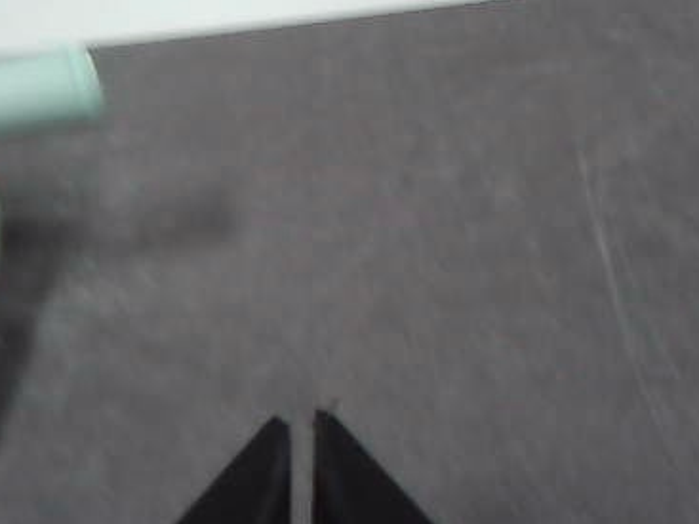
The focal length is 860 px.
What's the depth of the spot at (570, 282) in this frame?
about 14.6 in

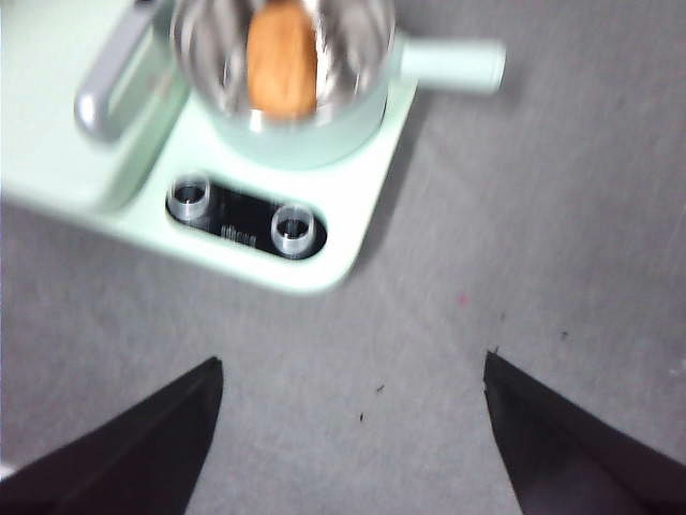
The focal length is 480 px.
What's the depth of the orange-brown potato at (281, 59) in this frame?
about 13.2 in

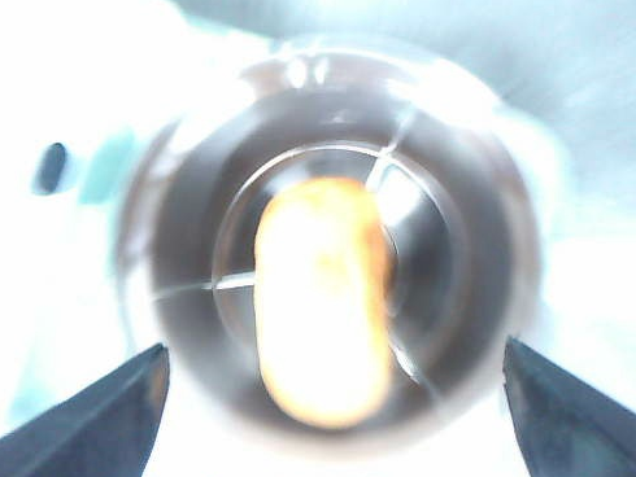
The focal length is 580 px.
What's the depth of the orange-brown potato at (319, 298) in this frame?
about 8.5 in

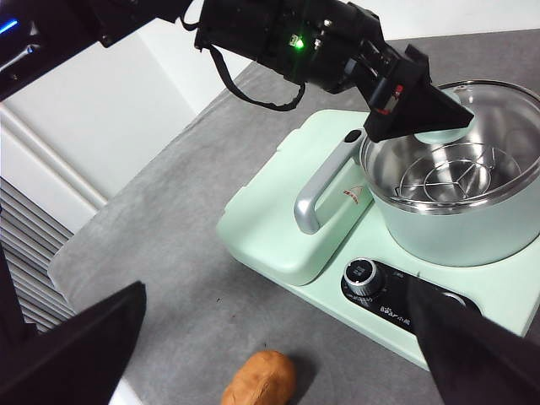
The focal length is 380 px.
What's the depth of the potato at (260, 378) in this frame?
about 14.8 in

